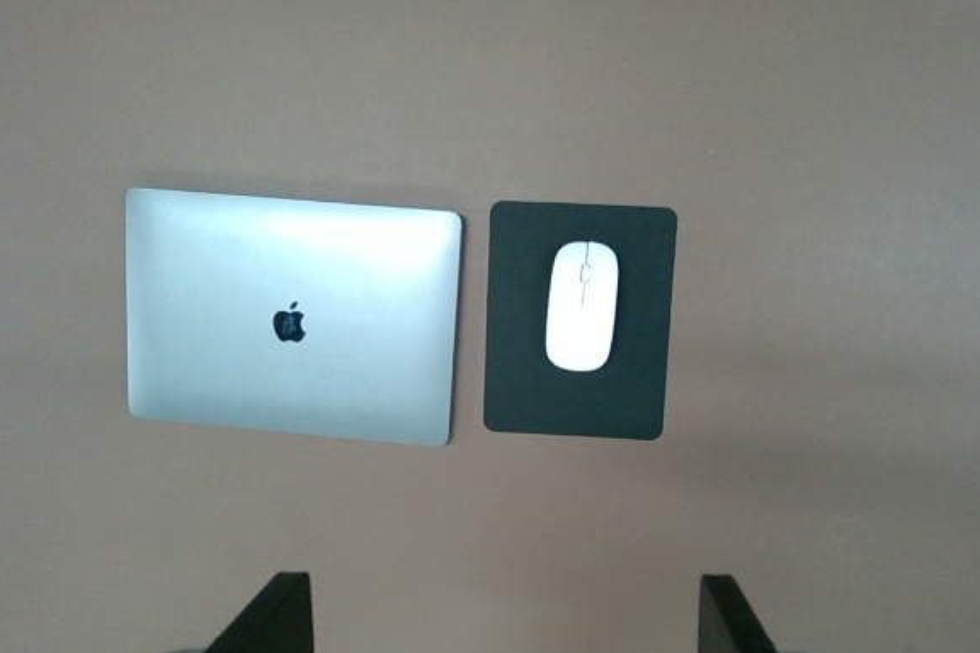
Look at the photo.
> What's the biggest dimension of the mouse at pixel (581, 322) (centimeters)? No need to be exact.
Maybe 11 centimeters.
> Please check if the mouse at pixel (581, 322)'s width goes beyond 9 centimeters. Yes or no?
no
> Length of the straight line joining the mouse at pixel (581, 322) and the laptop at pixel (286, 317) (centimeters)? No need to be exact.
Roughly 27 centimeters.
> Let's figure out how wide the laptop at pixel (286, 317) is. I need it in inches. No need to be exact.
Somewhere near 8 inches.
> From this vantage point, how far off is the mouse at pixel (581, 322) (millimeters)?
I'd estimate 573 millimeters.
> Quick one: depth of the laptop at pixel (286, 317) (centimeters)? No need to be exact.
The depth is 59 centimeters.
